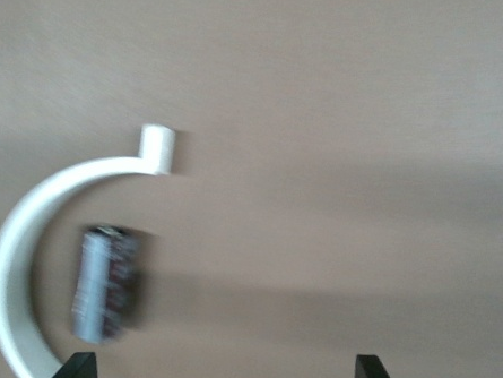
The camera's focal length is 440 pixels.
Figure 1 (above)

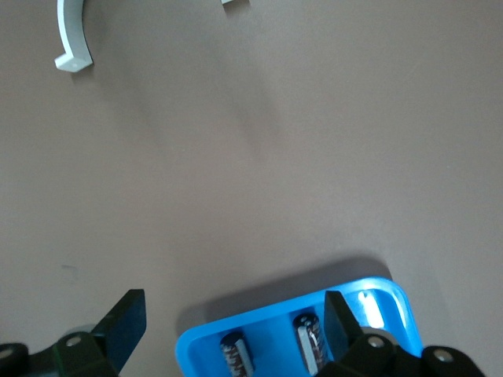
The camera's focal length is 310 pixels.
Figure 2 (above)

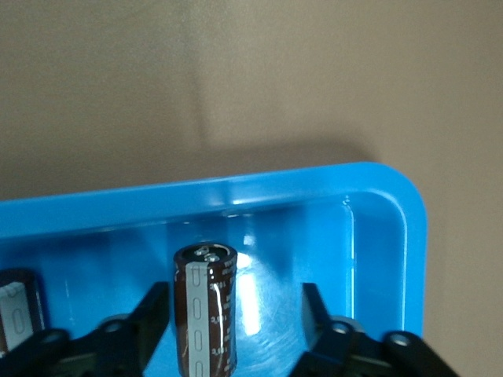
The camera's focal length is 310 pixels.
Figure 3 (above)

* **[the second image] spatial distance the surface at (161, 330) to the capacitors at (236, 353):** 4.1 inches
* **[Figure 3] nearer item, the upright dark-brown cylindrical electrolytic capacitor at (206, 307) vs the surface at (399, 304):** the upright dark-brown cylindrical electrolytic capacitor at (206, 307)
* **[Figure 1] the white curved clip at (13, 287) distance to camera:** 9.9 inches
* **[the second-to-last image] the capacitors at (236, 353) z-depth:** 13.5 inches
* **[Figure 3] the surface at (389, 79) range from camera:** 6.5 inches
